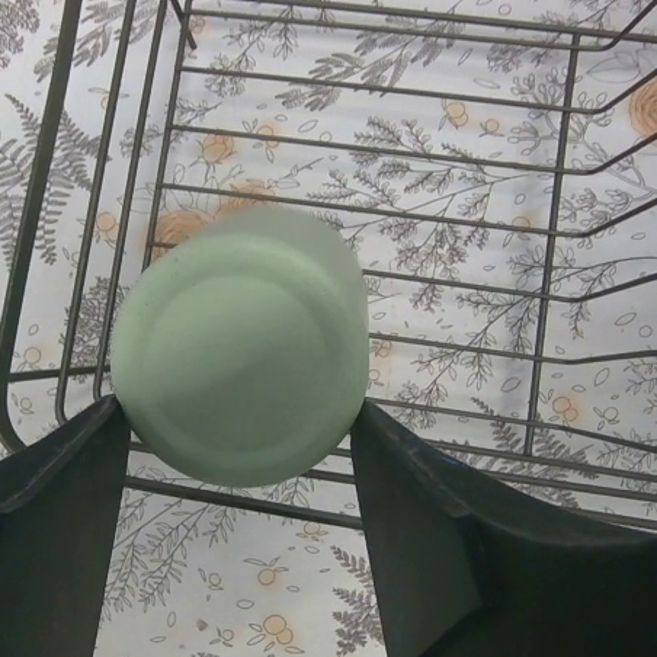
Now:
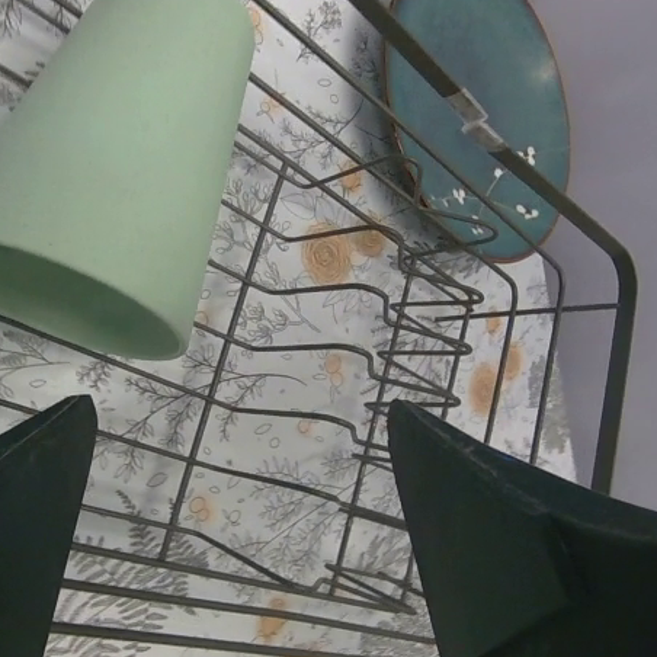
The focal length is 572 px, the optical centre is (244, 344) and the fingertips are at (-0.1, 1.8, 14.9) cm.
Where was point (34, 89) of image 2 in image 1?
[318, 82]
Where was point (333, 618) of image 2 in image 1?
out of view
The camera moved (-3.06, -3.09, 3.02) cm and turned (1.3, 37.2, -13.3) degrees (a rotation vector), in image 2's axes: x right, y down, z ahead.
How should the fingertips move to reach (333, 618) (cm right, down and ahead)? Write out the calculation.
Match in image 1: out of view, so can't triangulate
Depth by eye ≈ 33.8 cm
Right of the camera ≈ 5.3 cm
Down from the camera ≈ 16.4 cm
Offset = (right, down, depth) - fingertips = (5.3, 16.4, 33.8) - (-0.1, 1.8, 14.9) = (5.4, 14.6, 18.9) cm
Between the fingers? no
